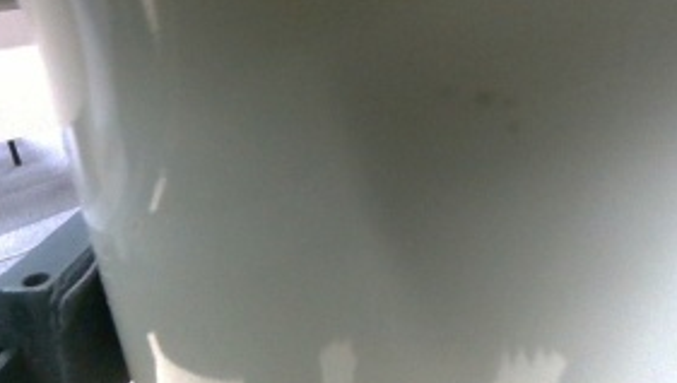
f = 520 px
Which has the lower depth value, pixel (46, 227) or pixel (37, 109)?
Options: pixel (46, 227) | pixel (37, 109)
pixel (37, 109)
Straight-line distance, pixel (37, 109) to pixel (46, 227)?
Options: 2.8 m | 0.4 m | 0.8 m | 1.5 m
0.4 m
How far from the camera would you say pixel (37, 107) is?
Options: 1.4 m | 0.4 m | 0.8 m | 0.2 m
1.4 m
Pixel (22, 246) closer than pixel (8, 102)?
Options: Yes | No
No
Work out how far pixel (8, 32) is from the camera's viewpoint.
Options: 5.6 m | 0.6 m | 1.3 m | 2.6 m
1.3 m
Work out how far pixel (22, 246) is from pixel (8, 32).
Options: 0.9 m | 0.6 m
0.6 m
